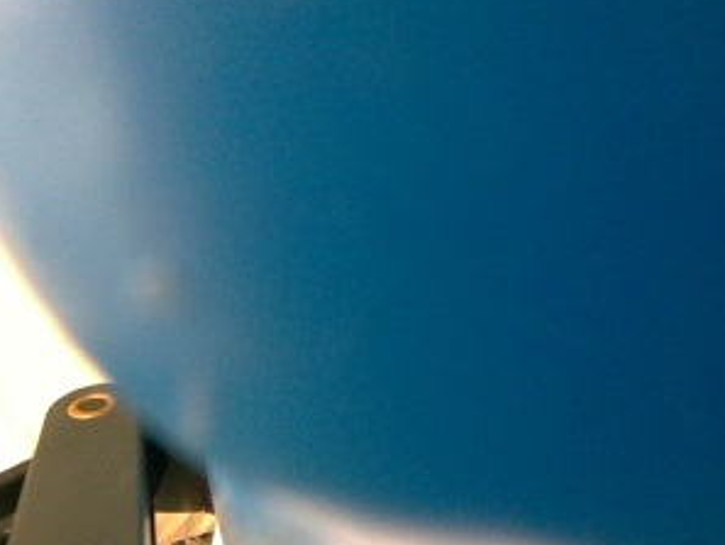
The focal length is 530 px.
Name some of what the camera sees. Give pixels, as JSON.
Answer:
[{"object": "blue wall", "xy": [489, 230]}]

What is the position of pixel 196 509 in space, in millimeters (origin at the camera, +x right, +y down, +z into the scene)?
(-26, 37, 80)

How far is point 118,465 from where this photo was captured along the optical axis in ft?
0.203

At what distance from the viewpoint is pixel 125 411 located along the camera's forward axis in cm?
7.3

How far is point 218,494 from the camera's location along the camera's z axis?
0.082 m

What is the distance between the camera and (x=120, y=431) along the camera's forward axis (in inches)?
2.71

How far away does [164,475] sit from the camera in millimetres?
79

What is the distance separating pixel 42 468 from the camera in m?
0.061

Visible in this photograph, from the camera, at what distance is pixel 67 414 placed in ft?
0.237

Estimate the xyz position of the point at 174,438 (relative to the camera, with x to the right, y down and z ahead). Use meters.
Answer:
(-0.030, 0.027, 0.082)

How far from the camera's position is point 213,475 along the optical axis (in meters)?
0.081
